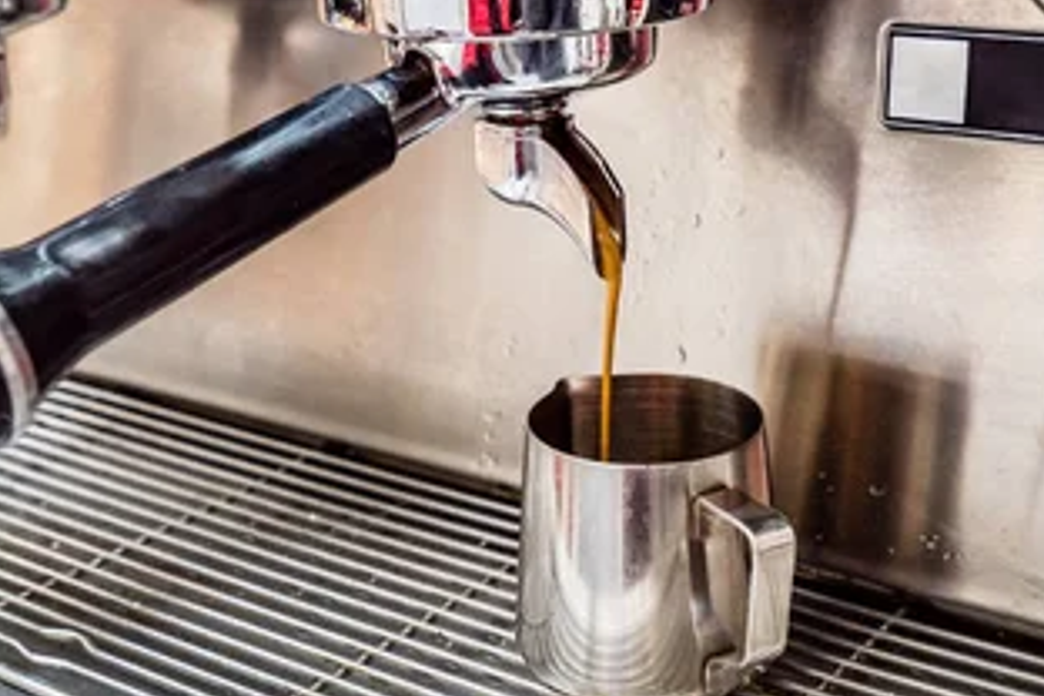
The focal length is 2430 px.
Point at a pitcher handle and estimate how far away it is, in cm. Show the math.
Pixel: (761, 563)
Endpoints: (741, 493), (774, 657)
Span in the image = sqrt((774 - 741)^2 + (657 - 493)^2) = 167 px
True span ≈ 4.1 cm
Depth = focal length * true span / span in the image = 2430 * 4.1 / 167 = 59.7 cm
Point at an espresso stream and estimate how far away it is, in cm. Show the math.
Pixel: (610, 329)
Endpoints: (603, 460), (610, 229)
Span in the image = sqrt((610 - 603)^2 + (460 - 229)^2) = 231 px
True span ≈ 5.9 cm
Depth = focal length * true span / span in the image = 2430 * 5.9 / 231 = 62.1 cm
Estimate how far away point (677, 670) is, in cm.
61.1
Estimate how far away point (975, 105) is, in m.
0.639
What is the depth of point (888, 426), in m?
0.674
